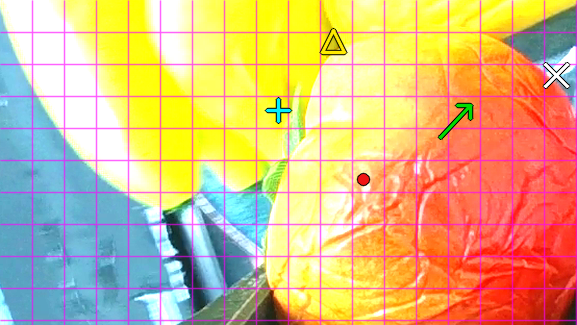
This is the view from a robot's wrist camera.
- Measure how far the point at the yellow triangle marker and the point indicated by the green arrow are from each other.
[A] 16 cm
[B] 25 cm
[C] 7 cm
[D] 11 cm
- [C]
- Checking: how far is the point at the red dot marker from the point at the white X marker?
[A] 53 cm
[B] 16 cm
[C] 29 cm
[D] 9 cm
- [D]
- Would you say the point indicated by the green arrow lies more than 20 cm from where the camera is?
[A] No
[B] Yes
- [A]
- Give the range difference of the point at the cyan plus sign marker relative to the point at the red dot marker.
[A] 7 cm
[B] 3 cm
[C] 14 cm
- [A]
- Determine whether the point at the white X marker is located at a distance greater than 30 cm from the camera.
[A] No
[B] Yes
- [A]
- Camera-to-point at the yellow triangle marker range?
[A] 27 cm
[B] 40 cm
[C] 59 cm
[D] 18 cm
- [D]
